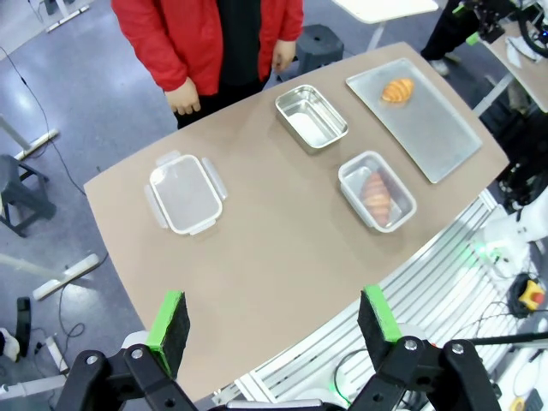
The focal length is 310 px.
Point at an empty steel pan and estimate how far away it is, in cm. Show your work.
Location: (311, 115)
Opposite edges: (288, 91), (332, 142)
Size in the image = sqrt((332 - 288)^2 + (142 - 91)^2) = 67 px
Real size ≈ 18.1 cm
Depth = focal length * real size / size in the image = 310 * 18.1 / 67 = 83.7 cm
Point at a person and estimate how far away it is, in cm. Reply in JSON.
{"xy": [205, 33], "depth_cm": 63.6}
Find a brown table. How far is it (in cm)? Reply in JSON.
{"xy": [257, 257], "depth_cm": 68.4}
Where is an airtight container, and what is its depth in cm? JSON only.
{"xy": [377, 189], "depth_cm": 72.7}
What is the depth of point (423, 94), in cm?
90.7
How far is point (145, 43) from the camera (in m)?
0.590
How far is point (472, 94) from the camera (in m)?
2.181
